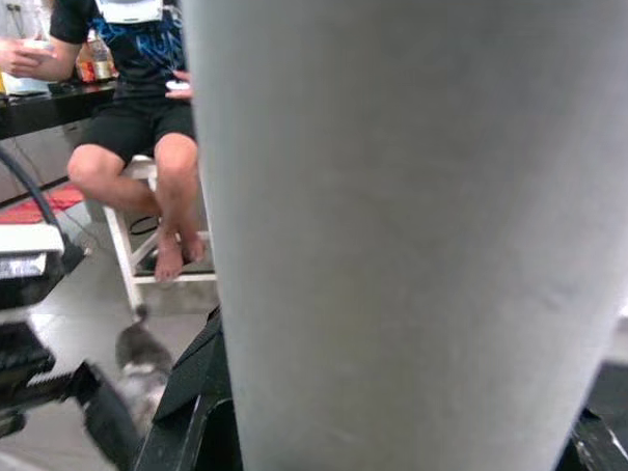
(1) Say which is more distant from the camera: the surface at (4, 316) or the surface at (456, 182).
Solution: surface at (4, 316)
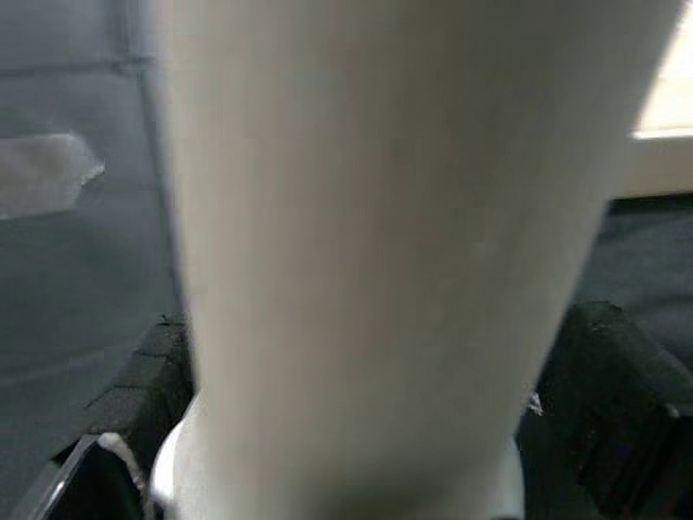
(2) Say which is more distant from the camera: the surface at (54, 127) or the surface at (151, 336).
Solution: surface at (54, 127)
